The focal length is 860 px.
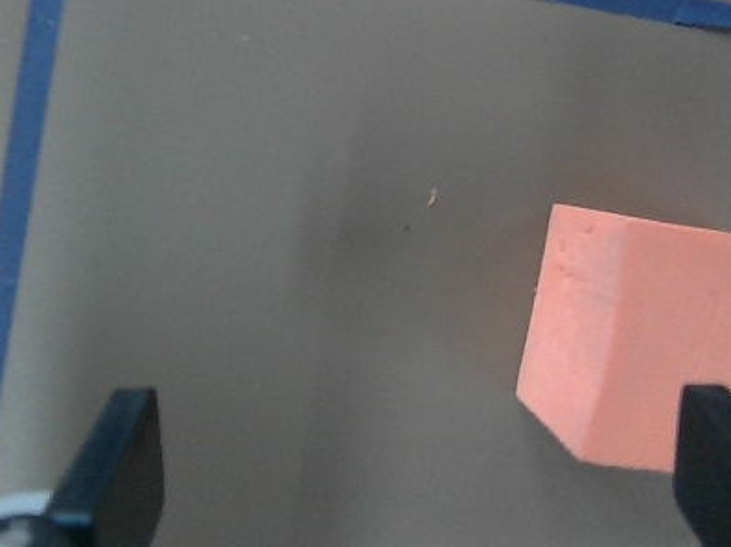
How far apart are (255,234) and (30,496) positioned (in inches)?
4.24

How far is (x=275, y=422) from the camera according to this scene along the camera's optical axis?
0.911 ft

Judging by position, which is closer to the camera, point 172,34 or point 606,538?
point 172,34

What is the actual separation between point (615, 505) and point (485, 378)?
0.06m

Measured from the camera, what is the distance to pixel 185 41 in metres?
0.26

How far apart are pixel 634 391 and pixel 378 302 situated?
8.5 cm

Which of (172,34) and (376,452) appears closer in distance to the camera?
(172,34)

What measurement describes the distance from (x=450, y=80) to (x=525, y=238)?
0.06 m

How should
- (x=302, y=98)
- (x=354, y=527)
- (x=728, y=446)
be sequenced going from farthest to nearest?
(x=354, y=527)
(x=302, y=98)
(x=728, y=446)

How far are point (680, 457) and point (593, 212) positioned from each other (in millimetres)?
114

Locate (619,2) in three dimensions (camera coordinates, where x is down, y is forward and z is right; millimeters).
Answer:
(-86, 268, 81)

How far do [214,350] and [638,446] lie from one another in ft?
0.42

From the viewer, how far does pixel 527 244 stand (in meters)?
0.28

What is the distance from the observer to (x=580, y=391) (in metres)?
0.23

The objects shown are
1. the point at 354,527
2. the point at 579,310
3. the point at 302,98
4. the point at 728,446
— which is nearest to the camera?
the point at 728,446

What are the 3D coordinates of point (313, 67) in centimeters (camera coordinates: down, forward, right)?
(-6.4, 26.3, -1.6)

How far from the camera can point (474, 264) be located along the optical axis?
0.28 meters

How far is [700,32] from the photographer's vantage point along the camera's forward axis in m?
0.27

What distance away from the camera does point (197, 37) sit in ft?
0.85

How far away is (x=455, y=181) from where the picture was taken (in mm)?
272

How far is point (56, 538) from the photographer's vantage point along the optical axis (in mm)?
104

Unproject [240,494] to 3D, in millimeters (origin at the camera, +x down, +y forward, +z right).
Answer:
(70, 280, -40)
